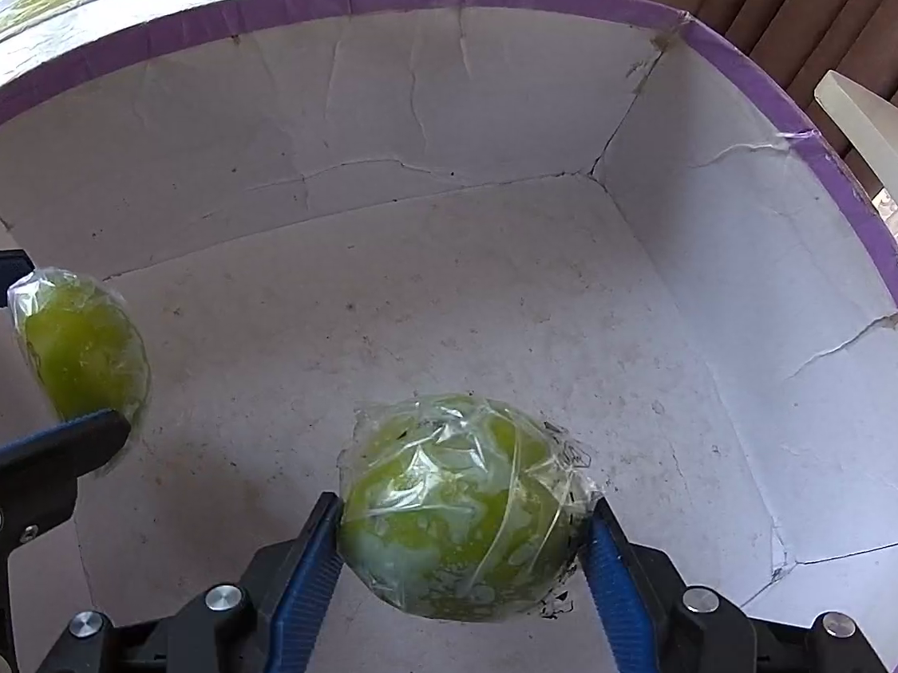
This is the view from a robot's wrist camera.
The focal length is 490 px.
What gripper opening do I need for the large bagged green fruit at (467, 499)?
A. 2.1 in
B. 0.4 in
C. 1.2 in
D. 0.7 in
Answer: A
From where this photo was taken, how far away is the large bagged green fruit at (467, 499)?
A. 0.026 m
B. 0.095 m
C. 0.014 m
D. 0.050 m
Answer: B
